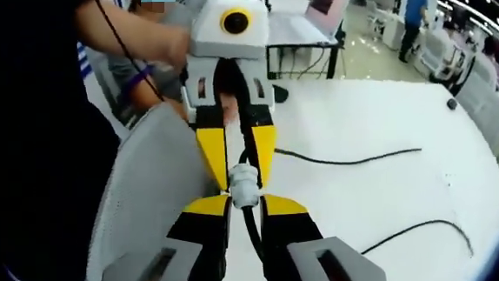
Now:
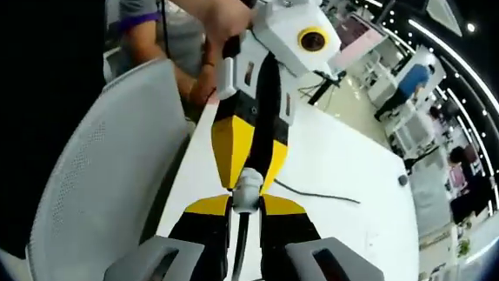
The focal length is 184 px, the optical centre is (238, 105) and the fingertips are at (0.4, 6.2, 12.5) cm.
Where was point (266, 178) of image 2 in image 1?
[260, 167]
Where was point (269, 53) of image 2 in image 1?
[219, 58]
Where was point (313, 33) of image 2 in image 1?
[229, 16]
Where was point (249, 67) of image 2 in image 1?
[201, 83]
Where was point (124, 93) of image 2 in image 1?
[137, 145]
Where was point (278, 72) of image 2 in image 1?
[238, 67]
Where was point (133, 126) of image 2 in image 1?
[158, 170]
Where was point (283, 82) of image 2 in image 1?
[246, 71]
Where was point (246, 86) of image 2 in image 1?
[202, 100]
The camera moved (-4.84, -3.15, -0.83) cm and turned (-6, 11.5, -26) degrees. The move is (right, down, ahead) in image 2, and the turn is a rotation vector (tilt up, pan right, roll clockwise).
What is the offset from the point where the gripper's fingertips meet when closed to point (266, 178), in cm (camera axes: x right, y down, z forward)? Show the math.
Same point in image 1: (260, 167)
Lens distortion: small
Corrected for the turn = (260, 167) rotated by (6, -11.5, 26) degrees = (199, 142)
Disparity in x = 199 - 266 = -67 px
Pixels from centre = 199 - 238 = -39 px
Depth = (focal length * move right - pixels from centre * move ahead) / disparity = (184 * (-4.84) - (-39) * (-0.83)) / (-67) = (-890.56 - 32.37) / (-67) = -922.93 / (-67) = 13.8 cm
Right of the camera ~ 2.2 cm
Down from the camera ~ 5.8 cm
Offset = (right, down, depth) - fingertips = (2.2, 5.8, 13.8) - (0.4, 6.2, 12.5) = (1.8, -0.4, 1.3) cm
Between the fingers? maybe
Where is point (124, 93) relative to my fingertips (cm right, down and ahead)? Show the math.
Same point in image 1: (137, 145)
Lens distortion: noticeable, but triangulation still works here
Corrected for the turn = (137, 145) rotated by (6, -11.5, 26) degrees = (79, 66)
Disparity in x = 79 - 124 = -45 px
Pixels from centre = 79 - 238 = -159 px
Depth = (focal length * move right - pixels from centre * move ahead) / disparity = (184 * (-4.84) - (-159) * (-0.83)) / (-45) = (-890.56 - 131.97) / (-45) = -1022.53 / (-45) = 22.7 cm
Right of the camera ~ -16.3 cm
Down from the camera ~ -1.8 cm
Offset = (right, down, depth) - fingertips = (-16.3, -1.8, 22.7) - (0.4, 6.2, 12.5) = (-16.7, -8.0, 10.2) cm
Between the fingers? no
